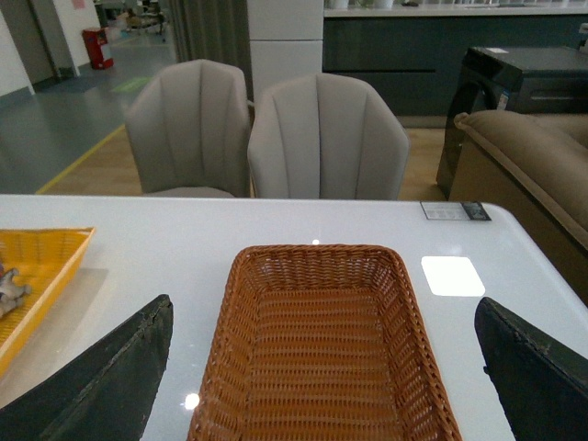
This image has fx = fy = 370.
- How far is the surface at (138, 120) from me, looking through this camera?
- 130.3cm, roughly.
- how far away is the surface at (354, 293) from the camera in this shot
- It's 54.8cm away.
- Any chairs in view? Reply YES or NO.
- YES
